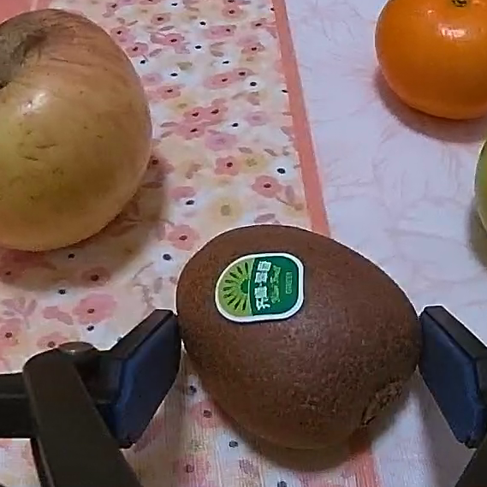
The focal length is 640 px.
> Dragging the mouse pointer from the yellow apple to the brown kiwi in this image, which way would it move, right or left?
right
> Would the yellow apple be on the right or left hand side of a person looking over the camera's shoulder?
left
